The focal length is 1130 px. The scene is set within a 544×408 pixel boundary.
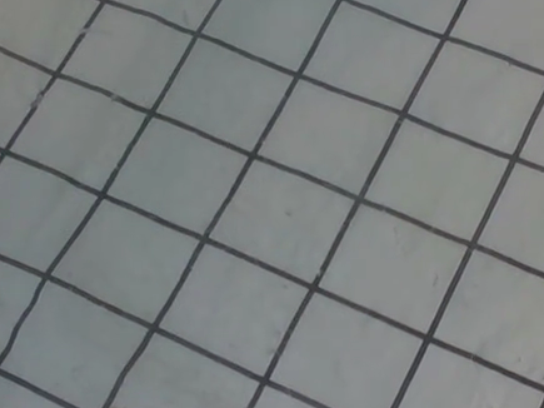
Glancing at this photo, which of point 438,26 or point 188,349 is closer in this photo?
point 188,349

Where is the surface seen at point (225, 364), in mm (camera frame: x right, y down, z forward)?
(-17, 60, 426)

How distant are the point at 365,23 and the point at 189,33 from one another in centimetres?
7.6

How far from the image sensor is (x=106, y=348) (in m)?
0.44

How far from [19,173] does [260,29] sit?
11.7 cm

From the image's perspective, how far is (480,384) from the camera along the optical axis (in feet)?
1.33

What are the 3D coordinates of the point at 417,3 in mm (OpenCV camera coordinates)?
(61, -85, 477)

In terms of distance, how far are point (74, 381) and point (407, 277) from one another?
0.13 metres

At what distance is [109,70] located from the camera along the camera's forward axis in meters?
0.49

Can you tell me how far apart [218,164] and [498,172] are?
113 mm

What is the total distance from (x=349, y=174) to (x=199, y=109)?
0.07 metres

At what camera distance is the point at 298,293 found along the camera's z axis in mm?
433

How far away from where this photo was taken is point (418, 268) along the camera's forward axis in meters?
0.43

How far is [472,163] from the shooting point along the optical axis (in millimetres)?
442

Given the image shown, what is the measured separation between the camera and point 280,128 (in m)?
0.46

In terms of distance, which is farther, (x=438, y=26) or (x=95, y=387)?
(x=438, y=26)

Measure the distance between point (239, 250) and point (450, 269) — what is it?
8.3cm

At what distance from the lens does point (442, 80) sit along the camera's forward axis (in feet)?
1.51

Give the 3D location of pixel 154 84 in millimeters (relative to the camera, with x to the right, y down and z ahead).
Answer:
(-49, -50, 483)

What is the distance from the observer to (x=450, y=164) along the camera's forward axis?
444mm
